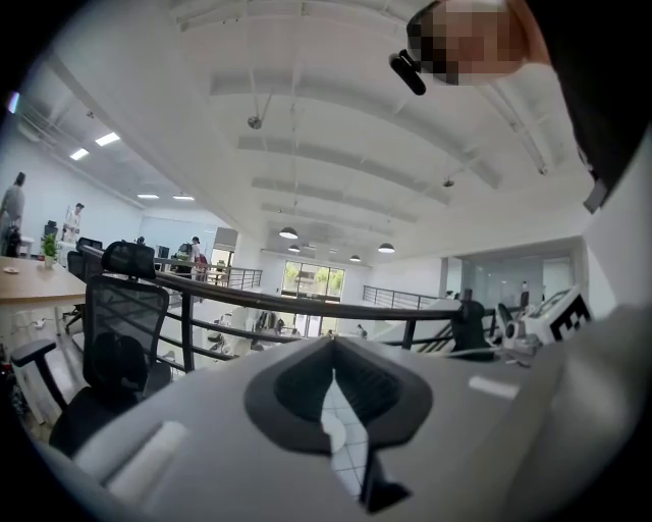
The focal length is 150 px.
Query: Is the point at 418,223 less than 900 cm away from where the picture was taken? (Y/N)
Result: Y
Query: Could you estimate how far the point at 392,185 is from the camera?
Result: 342 cm
Query: Depth estimate for the point at 290,223, please.
Result: 590 cm
Query: I want the one farther from the camera, the point at 415,179 or the point at 437,238.
Result: The point at 437,238
Query: Can you tell me whether the point at 403,225 or the point at 347,164 is closer to the camera?
Result: The point at 347,164
